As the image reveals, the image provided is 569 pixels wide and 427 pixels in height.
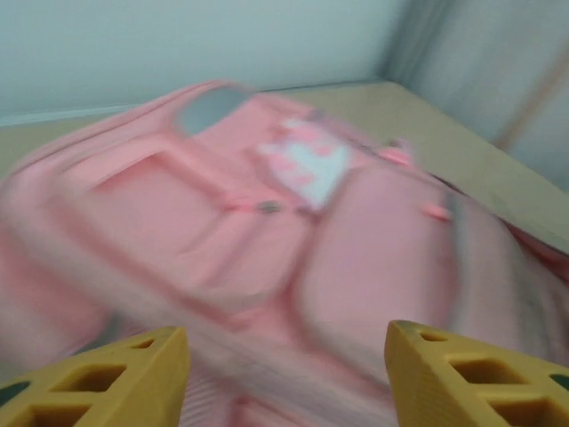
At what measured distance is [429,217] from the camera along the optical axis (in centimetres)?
30.8

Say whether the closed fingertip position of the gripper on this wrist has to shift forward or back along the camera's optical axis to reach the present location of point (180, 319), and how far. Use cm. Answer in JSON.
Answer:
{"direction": "forward", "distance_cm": 8.5}

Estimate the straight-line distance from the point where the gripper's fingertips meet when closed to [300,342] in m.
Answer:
0.104

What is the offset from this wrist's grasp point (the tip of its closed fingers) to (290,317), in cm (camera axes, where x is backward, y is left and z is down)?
(-10.6, -0.3, 2.5)

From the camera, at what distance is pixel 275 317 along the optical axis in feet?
0.650

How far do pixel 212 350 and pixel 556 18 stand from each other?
2.346 ft

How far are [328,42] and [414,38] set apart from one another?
215 mm

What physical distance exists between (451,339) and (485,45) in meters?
0.734

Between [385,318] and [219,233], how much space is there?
0.116m

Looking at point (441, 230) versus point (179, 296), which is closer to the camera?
point (179, 296)

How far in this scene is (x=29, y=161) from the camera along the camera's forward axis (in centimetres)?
22.5

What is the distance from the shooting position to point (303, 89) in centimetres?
60.1

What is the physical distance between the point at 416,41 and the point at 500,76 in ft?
0.622

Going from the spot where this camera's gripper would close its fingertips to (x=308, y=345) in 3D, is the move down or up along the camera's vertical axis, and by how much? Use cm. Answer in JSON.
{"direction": "down", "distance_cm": 3.7}

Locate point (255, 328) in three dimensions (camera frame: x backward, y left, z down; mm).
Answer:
(-188, 14, 62)

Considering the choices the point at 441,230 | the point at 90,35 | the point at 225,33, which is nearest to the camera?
the point at 441,230

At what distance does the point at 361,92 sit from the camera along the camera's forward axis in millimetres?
658

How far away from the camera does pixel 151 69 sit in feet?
1.562

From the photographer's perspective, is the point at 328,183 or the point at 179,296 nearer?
the point at 179,296

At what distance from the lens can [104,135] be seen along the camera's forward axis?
26.6 centimetres

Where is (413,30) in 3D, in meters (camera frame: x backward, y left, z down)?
(-0.727, -0.279, -0.385)

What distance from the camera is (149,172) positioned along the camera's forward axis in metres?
0.251

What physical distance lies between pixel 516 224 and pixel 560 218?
0.104 m

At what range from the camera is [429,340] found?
80 millimetres

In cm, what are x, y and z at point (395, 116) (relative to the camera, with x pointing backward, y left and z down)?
(-61.6, -20.2, -17.1)

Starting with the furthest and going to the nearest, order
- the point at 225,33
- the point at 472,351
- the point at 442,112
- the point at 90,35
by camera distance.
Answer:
the point at 442,112 → the point at 225,33 → the point at 90,35 → the point at 472,351

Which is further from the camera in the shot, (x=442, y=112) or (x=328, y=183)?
(x=442, y=112)
